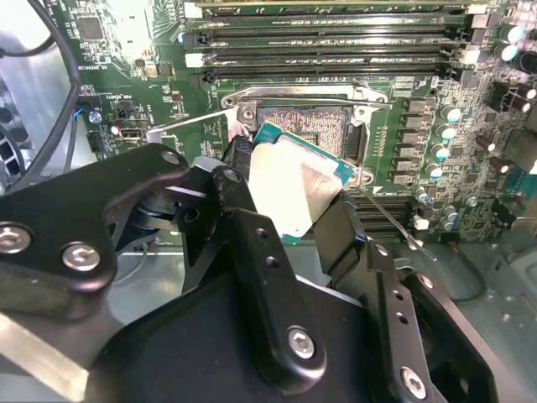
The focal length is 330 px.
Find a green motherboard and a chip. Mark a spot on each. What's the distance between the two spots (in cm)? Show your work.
Green motherboard: pixel (413, 90), depth ≈ 20.1 cm
Chip: pixel (90, 25), depth ≈ 18.3 cm
Offset across the image ≈ 19.0 cm
Depth offset = 20.1 - 18.3 = 1.8 cm
Straight-line distance = √(offset across the image² + depth offset²) = √(19.0² + 1.8²) = 19.1 cm
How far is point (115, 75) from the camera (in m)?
0.20
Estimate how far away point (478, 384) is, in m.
0.08
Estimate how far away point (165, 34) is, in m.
0.19
